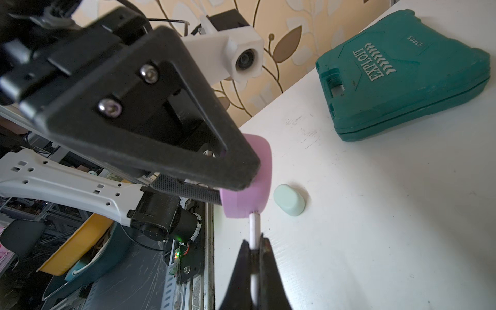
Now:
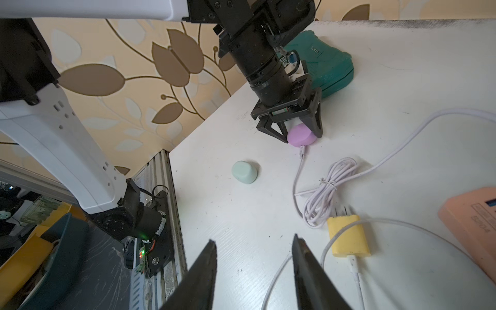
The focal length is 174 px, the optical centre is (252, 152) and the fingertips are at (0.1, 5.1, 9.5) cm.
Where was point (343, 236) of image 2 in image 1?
out of view
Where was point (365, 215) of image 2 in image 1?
out of view
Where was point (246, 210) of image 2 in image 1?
[286, 252]
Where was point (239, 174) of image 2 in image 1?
[282, 204]
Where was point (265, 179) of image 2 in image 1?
[313, 215]
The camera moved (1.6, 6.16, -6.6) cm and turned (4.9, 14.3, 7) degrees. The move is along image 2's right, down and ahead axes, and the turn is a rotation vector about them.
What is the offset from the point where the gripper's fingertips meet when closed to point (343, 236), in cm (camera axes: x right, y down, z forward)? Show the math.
In image 1: out of view, so can't triangulate
Estimated depth ≈ 22.1 cm
Right of the camera ≈ 11.6 cm
Down from the camera ≈ 10.0 cm
From the fingertips = (right, down, depth) - fingertips = (11.6, 10.0, 22.1) - (0.1, 5.1, 9.5) = (11.5, 4.9, 12.6) cm
Between the fingers? no
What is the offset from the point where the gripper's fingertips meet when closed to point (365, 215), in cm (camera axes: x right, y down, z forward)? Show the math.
In image 1: out of view, so can't triangulate
Estimated depth ≈ 23.8 cm
Right of the camera ≈ 15.5 cm
Down from the camera ≈ 8.1 cm
From the fingertips = (right, down, depth) - fingertips = (15.5, 8.1, 23.8) - (0.1, 5.1, 9.5) = (15.4, 3.0, 14.3) cm
Between the fingers? no
